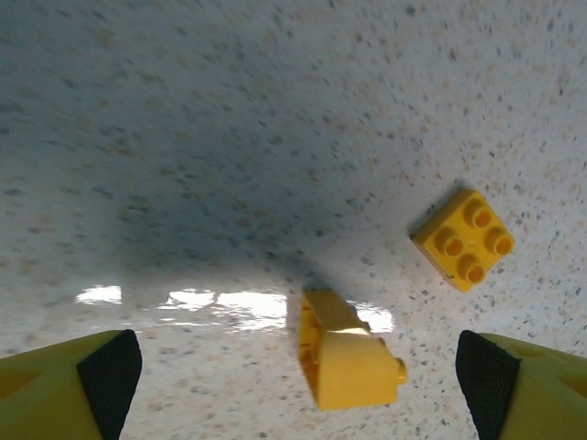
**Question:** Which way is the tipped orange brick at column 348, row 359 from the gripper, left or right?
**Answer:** From the hand's current position, the tipped orange brick at column 348, row 359 is to the right.

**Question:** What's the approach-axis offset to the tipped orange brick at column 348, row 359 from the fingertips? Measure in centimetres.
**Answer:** Ignoring sideways offset, the tipped orange brick at column 348, row 359 is ahead of the fingertips along the gripper's pointing direction by 1.7 centimetres.

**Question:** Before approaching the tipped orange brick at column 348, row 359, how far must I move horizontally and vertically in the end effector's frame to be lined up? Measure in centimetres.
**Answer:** The sideways and vertical offset from the gripper's axis to the tipped orange brick at column 348, row 359 is 1.7 centimetres to the right and 2.2 centimetres down.

